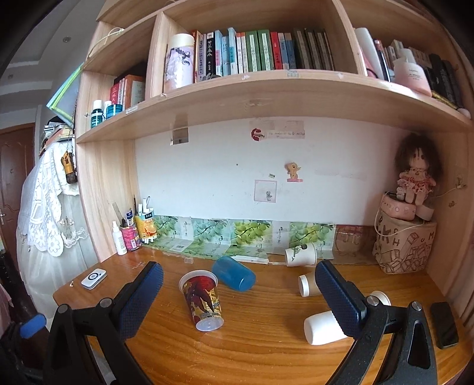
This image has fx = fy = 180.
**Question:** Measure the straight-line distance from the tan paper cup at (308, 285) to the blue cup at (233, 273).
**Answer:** Measured point to point, the tan paper cup at (308, 285) and the blue cup at (233, 273) are 17.6 cm apart.

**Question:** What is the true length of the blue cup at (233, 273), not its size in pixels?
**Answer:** In the real world, the longest dimension of the blue cup at (233, 273) is about 11.6 cm.

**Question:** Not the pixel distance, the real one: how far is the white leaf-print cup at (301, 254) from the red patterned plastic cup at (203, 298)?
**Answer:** The vector from the white leaf-print cup at (301, 254) to the red patterned plastic cup at (203, 298) has a length of 29.7 cm.

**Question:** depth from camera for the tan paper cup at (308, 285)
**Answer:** The tan paper cup at (308, 285) sits 36.2 cm from the camera.

